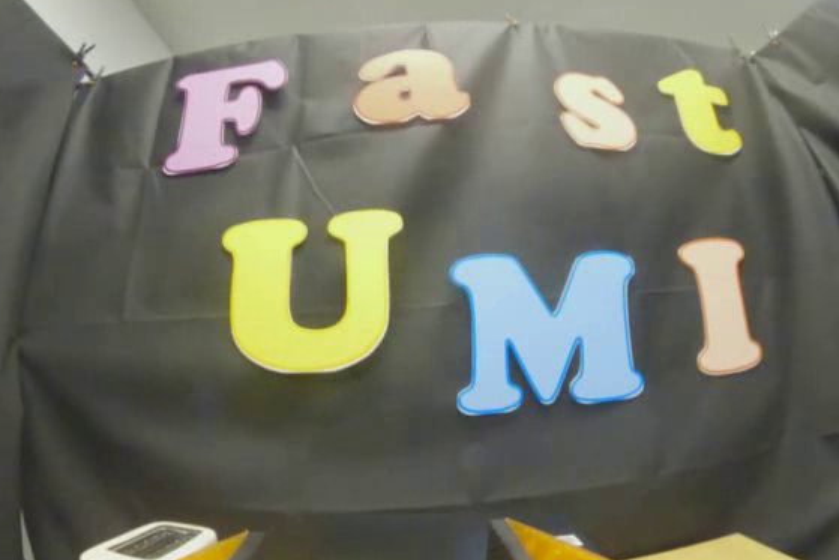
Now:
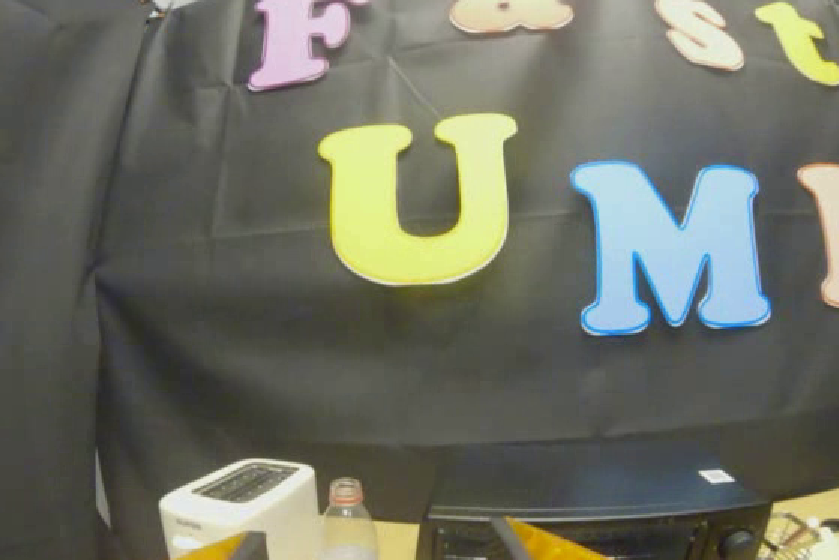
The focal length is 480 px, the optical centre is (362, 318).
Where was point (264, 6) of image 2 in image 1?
[185, 85]
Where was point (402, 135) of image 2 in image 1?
[298, 231]
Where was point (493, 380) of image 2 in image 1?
[375, 455]
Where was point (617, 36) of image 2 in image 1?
[512, 123]
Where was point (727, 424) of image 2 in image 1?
[600, 487]
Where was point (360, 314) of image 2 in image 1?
[257, 393]
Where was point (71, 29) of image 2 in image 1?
[5, 95]
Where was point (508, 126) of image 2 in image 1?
[394, 223]
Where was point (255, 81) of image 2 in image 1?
[170, 166]
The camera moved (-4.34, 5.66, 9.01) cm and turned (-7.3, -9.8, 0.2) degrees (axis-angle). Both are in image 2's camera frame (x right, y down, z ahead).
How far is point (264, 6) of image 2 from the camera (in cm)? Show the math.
In image 1: (185, 85)
Lens distortion: too large to triangulate
Depth by eye ≈ 95.3 cm
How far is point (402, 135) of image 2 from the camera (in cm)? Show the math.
In image 1: (298, 231)
Lens distortion: too large to triangulate
Depth by eye ≈ 79.4 cm
